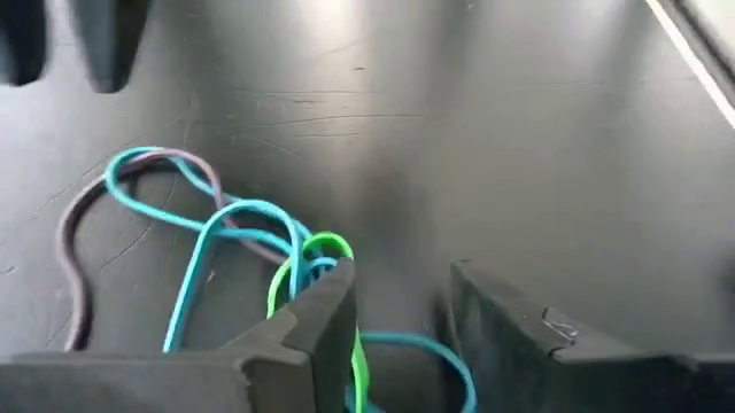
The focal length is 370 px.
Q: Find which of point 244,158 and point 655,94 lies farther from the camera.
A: point 655,94
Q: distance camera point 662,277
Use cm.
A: ~13 cm
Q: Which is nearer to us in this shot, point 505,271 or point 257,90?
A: point 505,271
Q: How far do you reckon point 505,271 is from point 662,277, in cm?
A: ~6 cm
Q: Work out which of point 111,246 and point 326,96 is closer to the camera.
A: point 111,246
